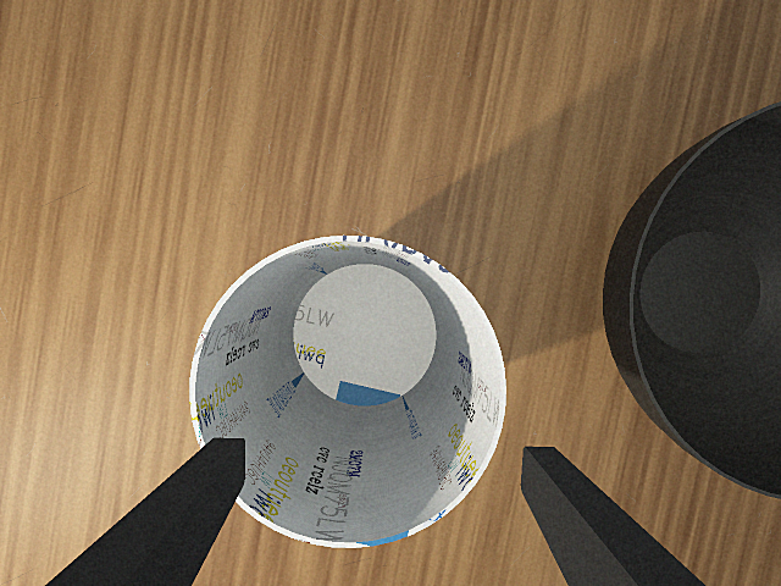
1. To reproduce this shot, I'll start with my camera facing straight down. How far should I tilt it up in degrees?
Approx. 3°
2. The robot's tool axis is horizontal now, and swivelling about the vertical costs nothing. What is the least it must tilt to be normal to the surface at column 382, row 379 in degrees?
Approx. 90°
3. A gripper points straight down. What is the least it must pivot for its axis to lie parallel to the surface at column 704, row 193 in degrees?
Approx. 46°
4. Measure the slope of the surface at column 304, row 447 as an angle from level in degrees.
Approx. 88°
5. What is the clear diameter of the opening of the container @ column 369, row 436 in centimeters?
Approx. 10.5 centimetres
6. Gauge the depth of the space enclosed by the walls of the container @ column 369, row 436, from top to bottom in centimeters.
Approx. 14.2 centimetres
